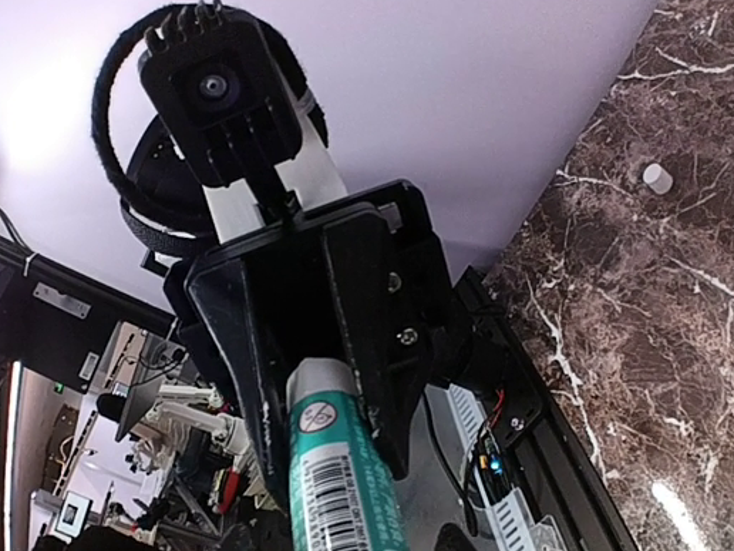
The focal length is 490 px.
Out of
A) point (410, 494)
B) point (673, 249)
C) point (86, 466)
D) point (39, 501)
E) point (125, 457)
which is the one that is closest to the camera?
point (673, 249)

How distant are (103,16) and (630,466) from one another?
2.490 feet

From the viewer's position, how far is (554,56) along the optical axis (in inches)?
22.87

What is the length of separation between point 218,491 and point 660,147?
2.962 meters

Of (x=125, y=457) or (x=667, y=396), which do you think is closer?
(x=667, y=396)

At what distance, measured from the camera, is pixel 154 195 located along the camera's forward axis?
214 mm

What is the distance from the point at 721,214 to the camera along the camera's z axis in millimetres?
353

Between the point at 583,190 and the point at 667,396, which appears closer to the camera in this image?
the point at 667,396

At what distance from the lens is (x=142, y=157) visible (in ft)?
0.692

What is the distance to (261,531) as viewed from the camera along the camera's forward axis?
3190 millimetres

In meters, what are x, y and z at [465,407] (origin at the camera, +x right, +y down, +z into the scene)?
(0.124, 0.163, 0.583)

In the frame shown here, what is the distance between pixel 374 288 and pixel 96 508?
362.5 cm

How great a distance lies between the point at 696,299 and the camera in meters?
0.350

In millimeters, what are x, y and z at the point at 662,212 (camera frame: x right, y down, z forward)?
(292, -64, 421)

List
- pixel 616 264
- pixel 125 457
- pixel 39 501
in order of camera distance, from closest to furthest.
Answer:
pixel 616 264
pixel 39 501
pixel 125 457

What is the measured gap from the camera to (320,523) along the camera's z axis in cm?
8.2

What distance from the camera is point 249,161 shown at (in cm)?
14.0

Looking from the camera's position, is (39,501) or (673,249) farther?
(39,501)

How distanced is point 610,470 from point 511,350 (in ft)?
0.679

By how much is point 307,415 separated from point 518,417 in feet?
1.387

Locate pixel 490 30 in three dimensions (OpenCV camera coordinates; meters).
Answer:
(0.161, -0.316, 0.565)

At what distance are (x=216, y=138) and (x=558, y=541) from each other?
0.411 metres

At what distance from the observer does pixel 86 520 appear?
265.1cm
